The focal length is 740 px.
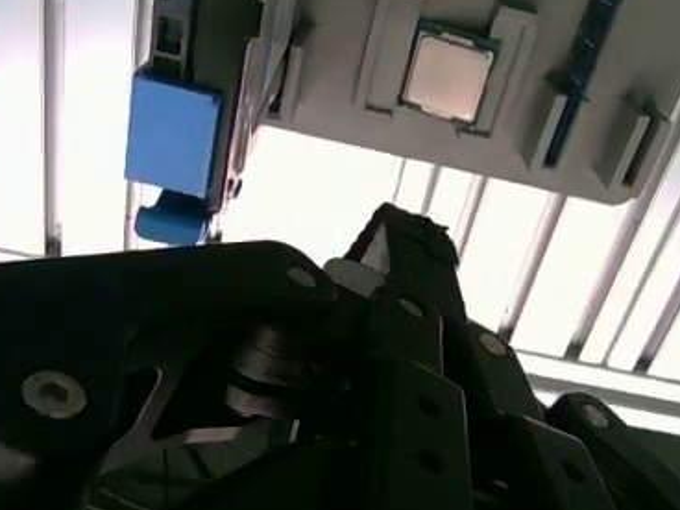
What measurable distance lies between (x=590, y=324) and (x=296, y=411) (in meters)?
0.309

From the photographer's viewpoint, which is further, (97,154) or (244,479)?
(97,154)

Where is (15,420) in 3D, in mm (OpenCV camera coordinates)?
(-30, 15, 67)

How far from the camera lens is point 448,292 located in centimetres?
14.1

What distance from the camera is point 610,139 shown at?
1.049 feet

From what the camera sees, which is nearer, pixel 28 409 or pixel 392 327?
pixel 28 409

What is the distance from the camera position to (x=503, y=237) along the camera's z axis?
1.190 feet

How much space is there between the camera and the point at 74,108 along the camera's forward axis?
1.123ft

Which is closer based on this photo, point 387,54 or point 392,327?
point 392,327

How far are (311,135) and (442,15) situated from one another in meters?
0.076

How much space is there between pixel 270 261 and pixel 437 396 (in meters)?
0.033

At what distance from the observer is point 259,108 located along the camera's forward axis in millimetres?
215

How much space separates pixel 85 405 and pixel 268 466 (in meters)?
0.021

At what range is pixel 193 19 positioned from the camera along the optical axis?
16.8cm

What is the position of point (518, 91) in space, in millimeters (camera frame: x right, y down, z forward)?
(76, -69, 315)

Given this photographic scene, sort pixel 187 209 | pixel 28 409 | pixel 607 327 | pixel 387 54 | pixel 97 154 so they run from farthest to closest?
1. pixel 607 327
2. pixel 97 154
3. pixel 387 54
4. pixel 187 209
5. pixel 28 409

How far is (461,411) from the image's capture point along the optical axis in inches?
3.75

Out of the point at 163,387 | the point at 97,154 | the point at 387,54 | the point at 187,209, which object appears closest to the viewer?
the point at 163,387

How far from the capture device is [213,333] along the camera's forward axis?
0.332 feet

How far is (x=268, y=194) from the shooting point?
35.8 cm

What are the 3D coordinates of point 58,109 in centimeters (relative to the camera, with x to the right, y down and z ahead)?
(-12.9, -6.6, 34.4)
